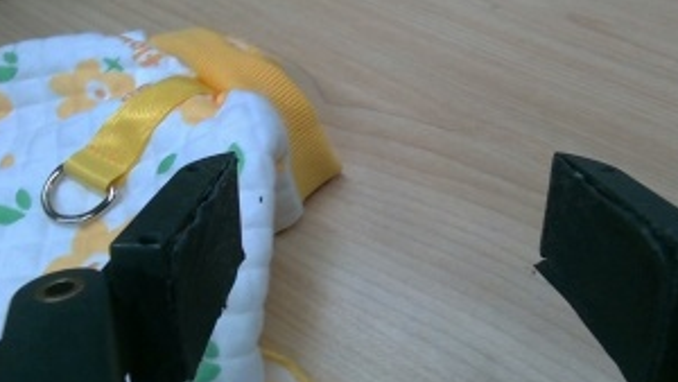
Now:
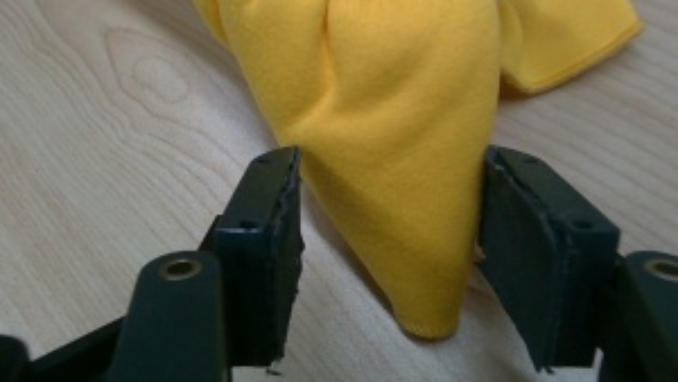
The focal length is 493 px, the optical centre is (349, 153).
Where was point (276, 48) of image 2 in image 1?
hidden
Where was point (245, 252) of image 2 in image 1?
on the gripper
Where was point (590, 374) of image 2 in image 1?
on the gripper
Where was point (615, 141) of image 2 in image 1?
[478, 324]
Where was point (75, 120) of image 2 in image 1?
hidden
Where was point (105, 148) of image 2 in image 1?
hidden
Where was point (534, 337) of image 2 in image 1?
on the gripper
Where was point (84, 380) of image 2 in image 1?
on the gripper
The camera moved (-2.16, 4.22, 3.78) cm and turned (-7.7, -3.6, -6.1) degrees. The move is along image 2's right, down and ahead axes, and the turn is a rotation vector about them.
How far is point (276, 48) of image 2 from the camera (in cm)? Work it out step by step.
Match in image 1: hidden, so can't triangulate
Depth by eye ≈ 9.3 cm
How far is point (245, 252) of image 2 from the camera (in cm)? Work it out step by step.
Match in image 1: it moves with the camera, so can't triangulate
Depth by eye ≈ 6.9 cm
